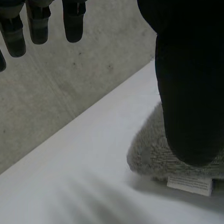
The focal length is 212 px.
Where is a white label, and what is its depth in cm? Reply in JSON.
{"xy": [189, 184], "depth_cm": 22.0}
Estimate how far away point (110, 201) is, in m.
0.27
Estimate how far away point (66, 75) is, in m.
0.69
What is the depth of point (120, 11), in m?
0.75
